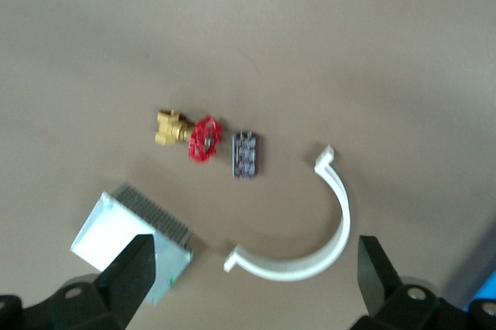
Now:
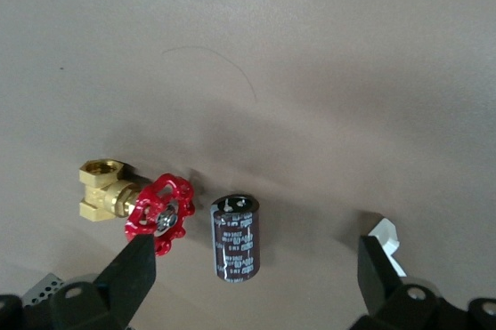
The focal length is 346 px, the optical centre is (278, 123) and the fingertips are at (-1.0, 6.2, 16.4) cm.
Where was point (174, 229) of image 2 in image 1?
[211, 149]
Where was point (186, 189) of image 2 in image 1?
[218, 126]
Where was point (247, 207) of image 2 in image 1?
[252, 137]
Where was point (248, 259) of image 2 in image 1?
[252, 166]
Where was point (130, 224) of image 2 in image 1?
[184, 147]
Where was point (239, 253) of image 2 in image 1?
[247, 163]
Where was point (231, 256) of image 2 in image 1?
[243, 164]
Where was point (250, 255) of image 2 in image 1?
[253, 164]
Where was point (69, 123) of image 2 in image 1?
[149, 86]
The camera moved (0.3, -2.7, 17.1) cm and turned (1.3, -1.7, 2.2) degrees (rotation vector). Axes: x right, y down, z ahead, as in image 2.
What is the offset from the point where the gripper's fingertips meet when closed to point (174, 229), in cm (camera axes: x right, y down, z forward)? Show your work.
Match in image 1: (211, 149)
Lens distortion: small
Corrected for the turn = (211, 149) rotated by (-1.3, 1.7, -2.2) degrees = (223, 159)
Parallax in y = 159 - 229 = -70 px
Pixels from centre = 159 - 123 = 36 px
Depth = (focal length × move down - pixels from centre × move ahead) / parallax = (346 × (-2.7) - 36 × 17.1) / (-70) = (-934.2 - 615.6) / (-70) = -1549.8 / (-70) = 22.1 cm
Right of the camera = (x - centre x) × depth / focal length = (174 - 278) × 22.1 / 346 = -6.6 cm
Down from the camera = (y - centre y) × depth / focal length = (229 - 123) × 22.1 / 346 = 6.8 cm
From the fingertips = (right, down, depth) - fingertips = (-6.6, 6.8, 22.1) - (-1.0, 6.2, 16.4) = (-5.6, 0.6, 5.7) cm
Would the fingertips close on that exact spot? no
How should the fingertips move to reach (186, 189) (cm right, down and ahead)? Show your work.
Match in image 1: (218, 126)
Lens distortion: small
Corrected for the turn = (218, 126) rotated by (-1.3, 1.7, -2.2) degrees = (229, 136)
Parallax in y = 136 - 189 = -53 px
Pixels from centre = 136 - 123 = 13 px
Depth = (focal length × move down - pixels from centre × move ahead) / parallax = (346 × (-2.7) - 13 × 17.1) / (-53) = (-934.2 - 222.3) / (-53) = -1156.5 / (-53) = 21.8 cm
Right of the camera = (x - centre x) × depth / focal length = (186 - 278) × 21.8 / 346 = -5.8 cm
Down from the camera = (y - centre y) × depth / focal length = (189 - 123) × 21.8 / 346 = 4.2 cm
From the fingertips = (right, down, depth) - fingertips = (-5.8, 4.2, 21.8) - (-1.0, 6.2, 16.4) = (-4.8, -2.0, 5.4) cm
Would the fingertips close on that exact spot? no
